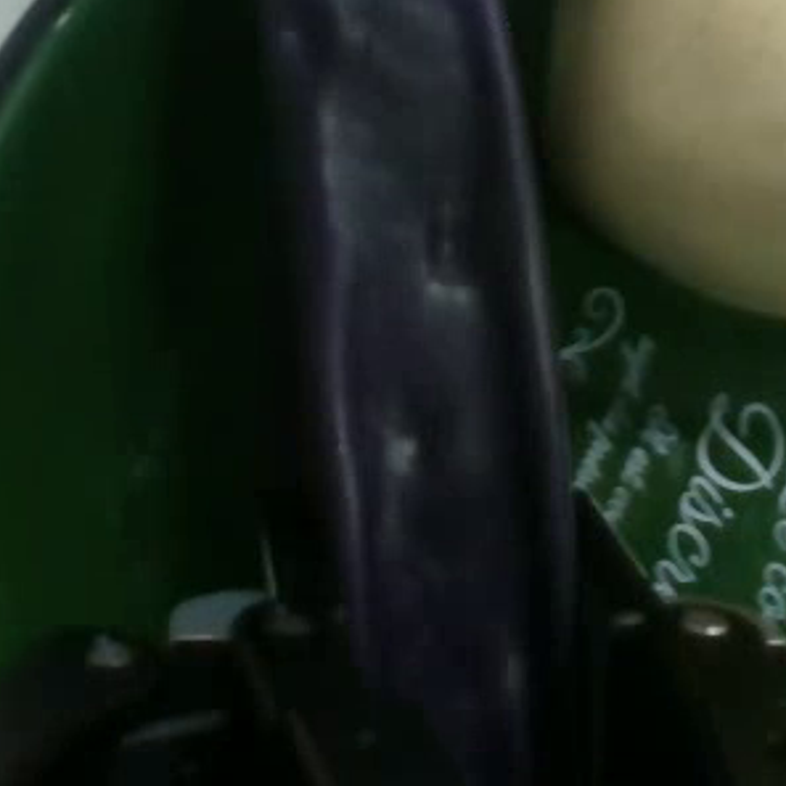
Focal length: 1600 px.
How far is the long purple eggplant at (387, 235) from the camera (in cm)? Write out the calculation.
Physical span ≈ 2.5 cm
Opposite edges: (296, 245), (538, 221)
Span in the image = √((538 − 296)² + (245 − 221)²) = 243 px
Distance = focal length × physical span / span in the image = 1600 × 2.5 / 243 = 16.5 cm
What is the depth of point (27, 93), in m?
0.213
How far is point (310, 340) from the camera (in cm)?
16.0
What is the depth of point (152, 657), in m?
0.134
